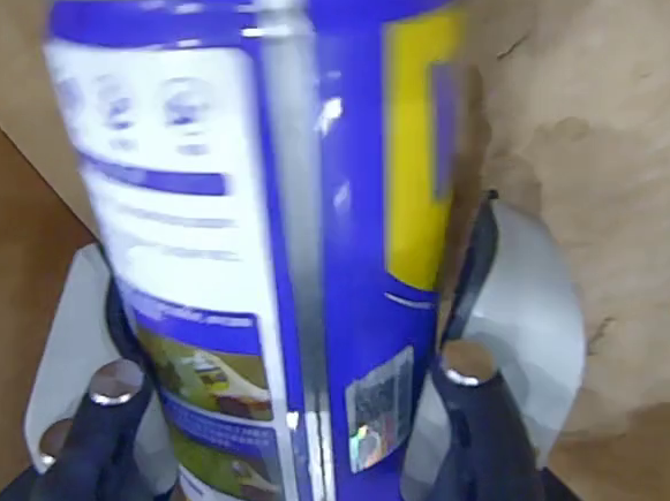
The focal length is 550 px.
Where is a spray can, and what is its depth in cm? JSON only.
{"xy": [251, 46], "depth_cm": 6.1}
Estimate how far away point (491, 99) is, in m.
0.12
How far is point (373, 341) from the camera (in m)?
0.09
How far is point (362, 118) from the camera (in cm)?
6.8
